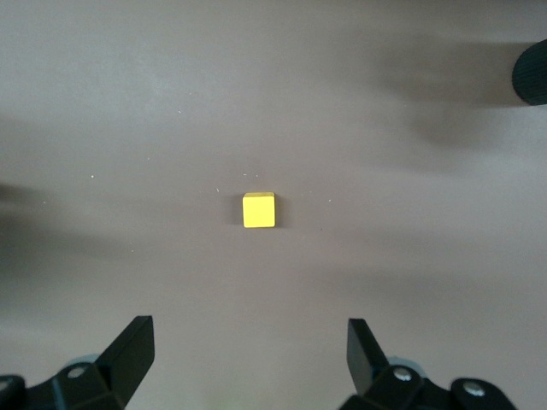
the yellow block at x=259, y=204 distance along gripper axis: 14.1 inches.
